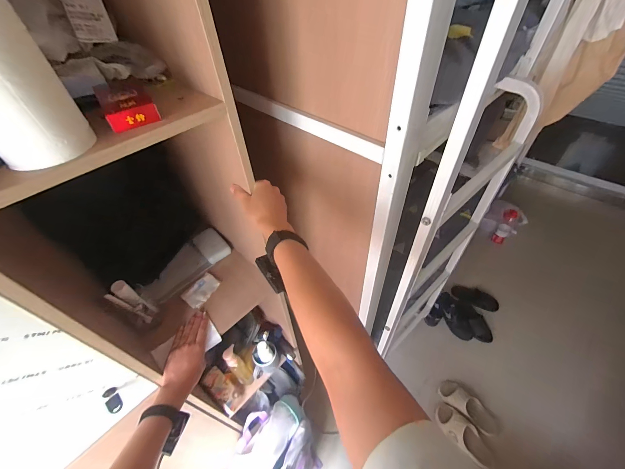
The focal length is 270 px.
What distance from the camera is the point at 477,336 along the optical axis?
1.691 meters

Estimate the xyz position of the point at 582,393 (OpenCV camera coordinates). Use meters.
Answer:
(1.528, 0.900, 1.548)

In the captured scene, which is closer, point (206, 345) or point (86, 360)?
point (86, 360)

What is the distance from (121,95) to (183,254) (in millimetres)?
538

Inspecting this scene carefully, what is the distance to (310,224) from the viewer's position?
794mm

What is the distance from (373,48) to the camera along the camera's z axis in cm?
37.8

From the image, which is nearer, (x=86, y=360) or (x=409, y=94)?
(x=409, y=94)

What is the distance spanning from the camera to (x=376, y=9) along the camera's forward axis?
1.148 feet

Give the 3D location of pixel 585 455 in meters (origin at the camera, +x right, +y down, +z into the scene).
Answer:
(1.433, 1.159, 1.438)

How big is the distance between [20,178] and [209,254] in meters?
0.533

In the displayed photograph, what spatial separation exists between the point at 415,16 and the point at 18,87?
400mm

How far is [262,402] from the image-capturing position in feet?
4.096

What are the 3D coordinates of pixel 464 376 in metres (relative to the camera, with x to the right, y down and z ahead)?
(0.927, 0.864, 1.665)

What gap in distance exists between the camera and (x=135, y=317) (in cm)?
67.1

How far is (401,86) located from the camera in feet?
1.174

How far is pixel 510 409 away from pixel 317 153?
226.6 cm

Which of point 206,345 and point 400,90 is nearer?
point 400,90

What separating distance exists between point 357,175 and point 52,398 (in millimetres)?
620

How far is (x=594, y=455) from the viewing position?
1.413m

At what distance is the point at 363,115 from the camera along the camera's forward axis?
44.5cm

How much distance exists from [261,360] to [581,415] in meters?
1.838

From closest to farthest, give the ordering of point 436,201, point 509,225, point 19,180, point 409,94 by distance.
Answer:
point 19,180 < point 409,94 < point 436,201 < point 509,225

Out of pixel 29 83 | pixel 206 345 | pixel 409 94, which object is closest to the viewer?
pixel 29 83
